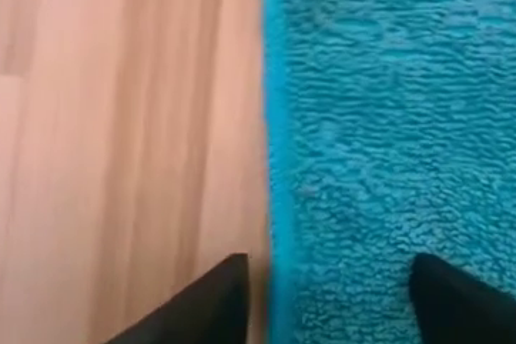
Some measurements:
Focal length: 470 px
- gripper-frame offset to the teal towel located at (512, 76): Right by 4.1 centimetres, up by 4.4 centimetres, forward by 1.8 centimetres
